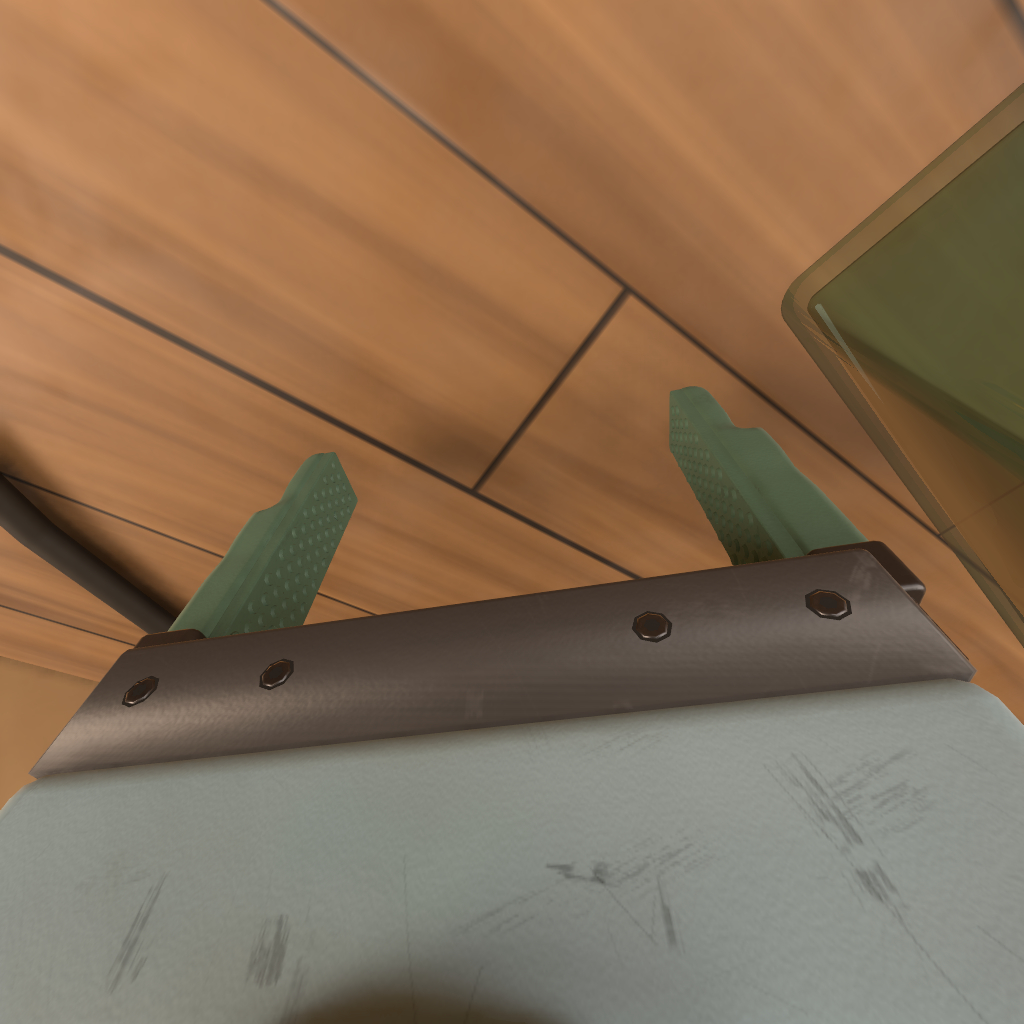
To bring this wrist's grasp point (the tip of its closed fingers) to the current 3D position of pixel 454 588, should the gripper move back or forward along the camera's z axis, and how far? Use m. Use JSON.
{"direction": "forward", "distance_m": 0.070}

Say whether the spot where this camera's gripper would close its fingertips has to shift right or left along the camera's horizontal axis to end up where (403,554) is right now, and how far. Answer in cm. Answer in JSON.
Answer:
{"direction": "left", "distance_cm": 4.4}

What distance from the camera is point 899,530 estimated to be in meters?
0.20

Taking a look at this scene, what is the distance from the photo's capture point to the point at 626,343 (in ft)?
0.49

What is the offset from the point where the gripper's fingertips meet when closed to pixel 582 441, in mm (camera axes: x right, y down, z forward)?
(29, -6, 21)

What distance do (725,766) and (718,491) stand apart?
7.5 cm

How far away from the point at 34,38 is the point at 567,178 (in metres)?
0.12

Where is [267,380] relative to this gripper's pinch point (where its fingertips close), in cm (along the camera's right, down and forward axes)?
(-7.8, -2.4, 0.6)

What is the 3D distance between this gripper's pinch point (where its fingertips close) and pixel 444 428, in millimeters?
29

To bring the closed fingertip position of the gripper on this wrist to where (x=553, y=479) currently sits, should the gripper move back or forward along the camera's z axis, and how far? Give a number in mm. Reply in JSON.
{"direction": "forward", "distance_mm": 32}

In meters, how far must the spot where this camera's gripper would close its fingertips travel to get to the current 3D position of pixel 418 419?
0.04

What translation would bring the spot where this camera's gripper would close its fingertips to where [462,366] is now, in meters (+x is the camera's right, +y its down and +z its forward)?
(-0.013, -0.027, 0.003)

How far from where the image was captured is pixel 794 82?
0.11m

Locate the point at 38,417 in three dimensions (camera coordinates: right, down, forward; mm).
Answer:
(-164, -33, 165)

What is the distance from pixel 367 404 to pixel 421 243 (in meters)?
0.05

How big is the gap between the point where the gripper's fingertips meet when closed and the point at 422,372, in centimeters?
3.7

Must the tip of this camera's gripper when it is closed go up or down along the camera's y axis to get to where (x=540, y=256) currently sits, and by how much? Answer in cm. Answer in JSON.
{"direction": "up", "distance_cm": 5.3}

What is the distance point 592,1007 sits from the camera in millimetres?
34

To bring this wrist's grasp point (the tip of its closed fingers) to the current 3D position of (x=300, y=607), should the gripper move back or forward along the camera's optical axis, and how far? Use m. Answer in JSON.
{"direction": "back", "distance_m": 0.032}

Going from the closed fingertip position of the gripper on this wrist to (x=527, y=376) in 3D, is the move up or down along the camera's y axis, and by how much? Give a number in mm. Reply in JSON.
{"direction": "up", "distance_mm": 25}
